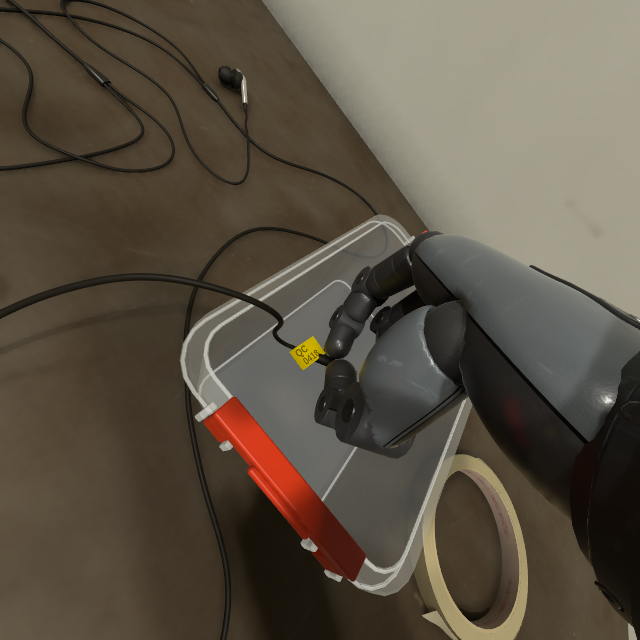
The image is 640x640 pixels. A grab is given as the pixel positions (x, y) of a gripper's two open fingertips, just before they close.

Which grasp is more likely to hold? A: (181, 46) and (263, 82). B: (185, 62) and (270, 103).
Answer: B

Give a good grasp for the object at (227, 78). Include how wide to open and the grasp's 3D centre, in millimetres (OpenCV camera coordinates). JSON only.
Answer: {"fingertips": [[188, 63], [269, 105]], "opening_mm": 63, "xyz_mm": [-69, -182, 234]}

